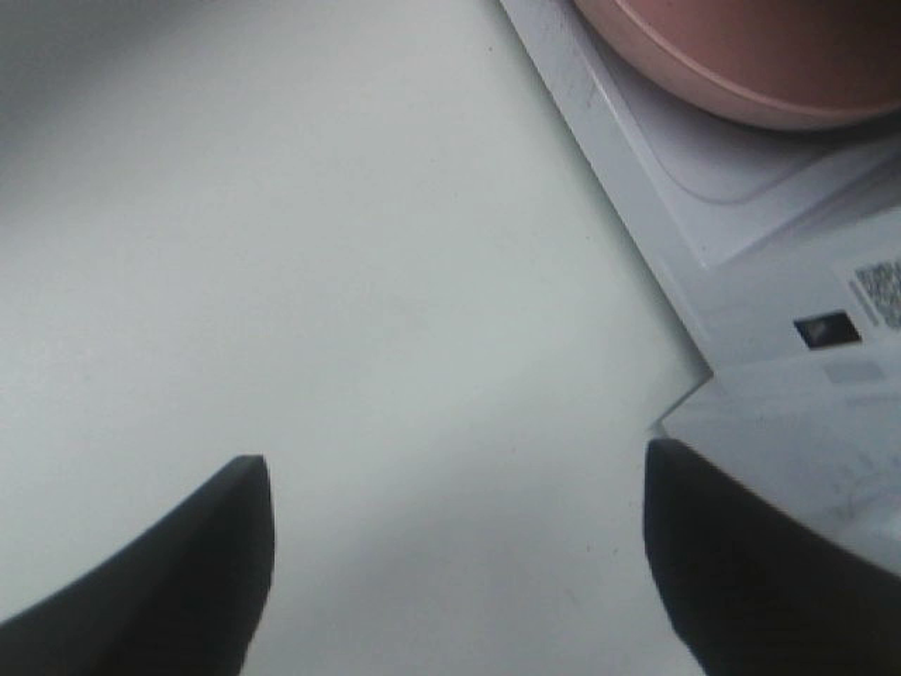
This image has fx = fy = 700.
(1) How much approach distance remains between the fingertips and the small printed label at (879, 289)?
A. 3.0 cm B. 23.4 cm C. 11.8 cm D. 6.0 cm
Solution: D
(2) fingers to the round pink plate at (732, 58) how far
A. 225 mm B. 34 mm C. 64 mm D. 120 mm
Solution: A
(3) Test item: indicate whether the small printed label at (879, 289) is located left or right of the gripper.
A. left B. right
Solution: B
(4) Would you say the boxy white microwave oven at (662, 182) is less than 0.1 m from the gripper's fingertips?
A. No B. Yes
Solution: A
